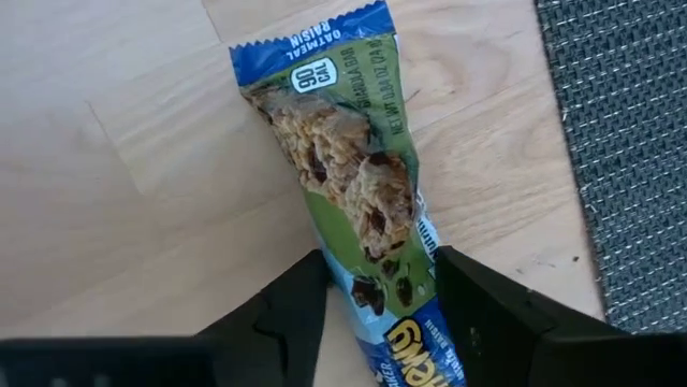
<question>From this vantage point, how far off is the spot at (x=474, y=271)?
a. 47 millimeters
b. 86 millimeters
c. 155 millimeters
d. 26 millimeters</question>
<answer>b.</answer>
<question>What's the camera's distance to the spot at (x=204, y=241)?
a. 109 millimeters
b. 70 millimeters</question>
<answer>a.</answer>
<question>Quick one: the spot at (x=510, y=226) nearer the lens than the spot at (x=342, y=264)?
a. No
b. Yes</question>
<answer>a.</answer>
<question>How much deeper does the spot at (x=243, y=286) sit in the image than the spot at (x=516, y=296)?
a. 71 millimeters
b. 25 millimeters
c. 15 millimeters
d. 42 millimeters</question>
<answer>d.</answer>
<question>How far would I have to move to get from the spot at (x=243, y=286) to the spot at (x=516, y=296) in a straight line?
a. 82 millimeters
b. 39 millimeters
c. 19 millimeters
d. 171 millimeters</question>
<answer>a.</answer>
